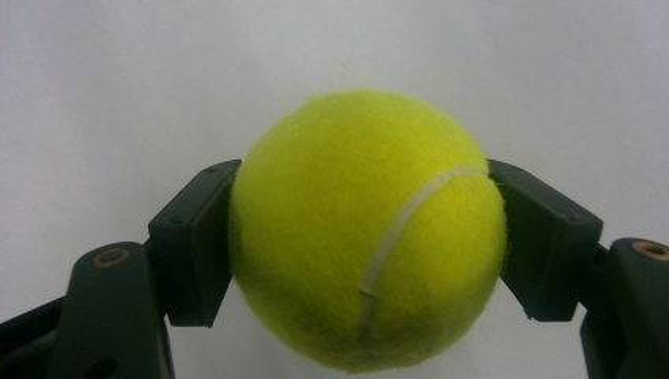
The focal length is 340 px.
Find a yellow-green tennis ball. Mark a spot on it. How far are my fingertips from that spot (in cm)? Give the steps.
Where the fingertips would meet: pixel (361, 209), depth ≈ 11.2 cm
Yellow-green tennis ball: pixel (368, 225), depth ≈ 6.4 cm
Ahead = object depth - fingertip depth = 6.4 - 11.2 = -4.8 cm
Right of the fingertips ≈ -0.2 cm
Down from the fingertips ≈ 0.0 cm
Total distance = √(ahead² + right² + down²) = √((-4.8)² + (-0.2)² + 0.0²) = 4.8 cm
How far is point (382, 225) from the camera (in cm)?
6.4
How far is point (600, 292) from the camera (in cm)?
6.7
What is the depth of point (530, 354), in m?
0.156
